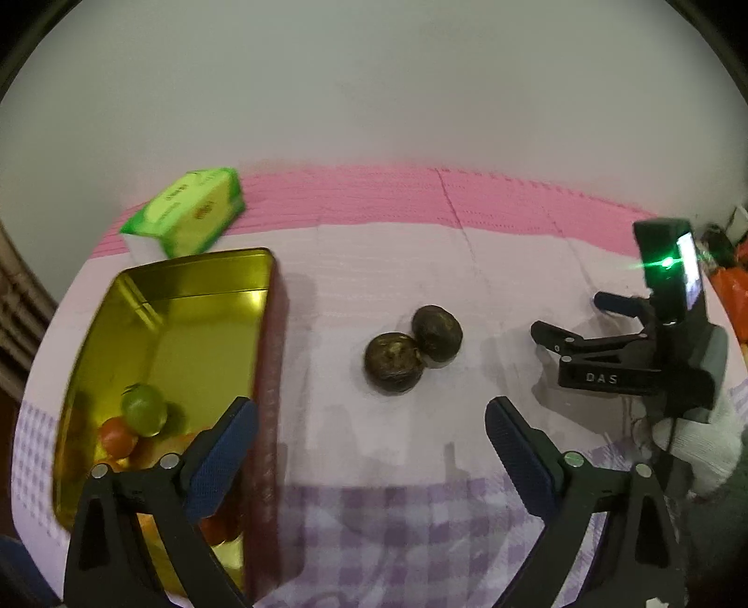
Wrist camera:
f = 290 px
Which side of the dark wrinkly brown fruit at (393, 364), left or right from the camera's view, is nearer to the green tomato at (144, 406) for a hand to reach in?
left
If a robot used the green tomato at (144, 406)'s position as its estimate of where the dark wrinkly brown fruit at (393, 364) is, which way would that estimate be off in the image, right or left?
left
